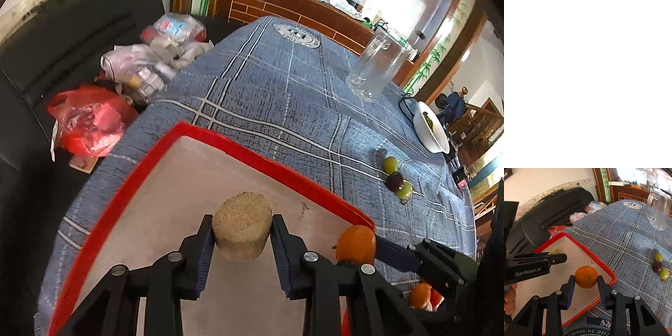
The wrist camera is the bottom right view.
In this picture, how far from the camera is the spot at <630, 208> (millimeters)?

The z-distance from the camera to the spot at <630, 208> is 328 millimeters.

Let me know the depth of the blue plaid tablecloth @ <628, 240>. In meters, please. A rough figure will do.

The camera is separated from the blue plaid tablecloth @ <628, 240> by 0.19 meters.

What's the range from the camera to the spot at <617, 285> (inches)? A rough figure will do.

The distance between the lens and the spot at <617, 285> is 5 inches.

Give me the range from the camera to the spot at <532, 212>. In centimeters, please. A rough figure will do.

In this image, the depth of the spot at <532, 212> is roughly 64 centimeters.

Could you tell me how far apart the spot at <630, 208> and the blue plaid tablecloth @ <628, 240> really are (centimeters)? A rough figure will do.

A straight line from the spot at <630, 208> to the blue plaid tablecloth @ <628, 240> would be 27 centimeters long.

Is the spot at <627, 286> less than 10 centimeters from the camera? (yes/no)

No.

